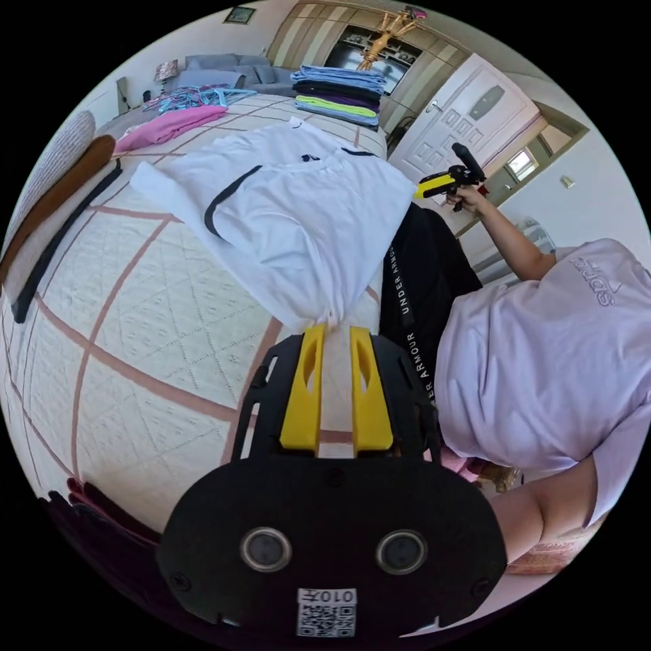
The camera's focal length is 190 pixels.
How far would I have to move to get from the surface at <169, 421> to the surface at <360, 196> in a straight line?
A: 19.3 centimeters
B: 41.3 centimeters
B
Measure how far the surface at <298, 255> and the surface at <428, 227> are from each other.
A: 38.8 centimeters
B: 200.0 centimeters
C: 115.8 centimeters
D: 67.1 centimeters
A
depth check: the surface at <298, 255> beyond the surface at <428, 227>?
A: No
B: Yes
A
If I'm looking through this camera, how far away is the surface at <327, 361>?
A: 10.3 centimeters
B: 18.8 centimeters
B
